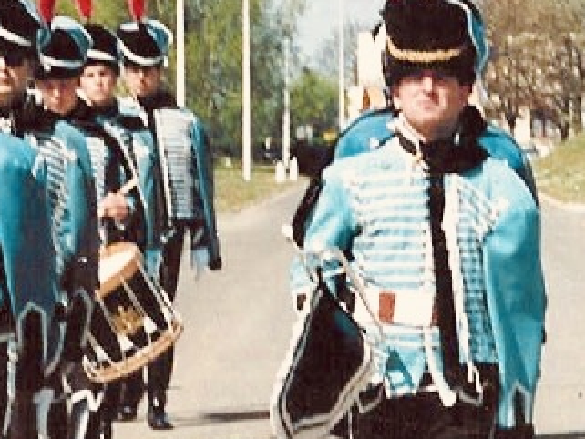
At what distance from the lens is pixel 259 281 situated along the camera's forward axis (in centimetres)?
3336

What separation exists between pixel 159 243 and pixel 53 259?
5698 mm

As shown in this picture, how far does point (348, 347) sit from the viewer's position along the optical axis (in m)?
8.38

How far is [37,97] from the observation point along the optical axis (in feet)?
41.6

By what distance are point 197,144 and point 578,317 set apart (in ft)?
34.1

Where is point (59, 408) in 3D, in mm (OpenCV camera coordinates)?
(-824, 670, 11097)

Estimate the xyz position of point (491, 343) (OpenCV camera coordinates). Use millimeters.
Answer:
(525, 327, 8273)

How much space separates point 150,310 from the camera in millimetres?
12779

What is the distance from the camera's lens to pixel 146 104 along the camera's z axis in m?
15.5

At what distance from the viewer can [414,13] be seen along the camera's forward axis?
326 inches

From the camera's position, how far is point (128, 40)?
15576mm

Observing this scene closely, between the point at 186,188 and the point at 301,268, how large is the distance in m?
7.39

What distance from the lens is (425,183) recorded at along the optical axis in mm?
8233

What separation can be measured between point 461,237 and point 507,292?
19 cm

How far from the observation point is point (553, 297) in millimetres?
28908

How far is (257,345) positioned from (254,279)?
10.2 meters

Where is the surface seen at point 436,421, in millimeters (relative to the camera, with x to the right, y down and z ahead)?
(381, 536, 8295)
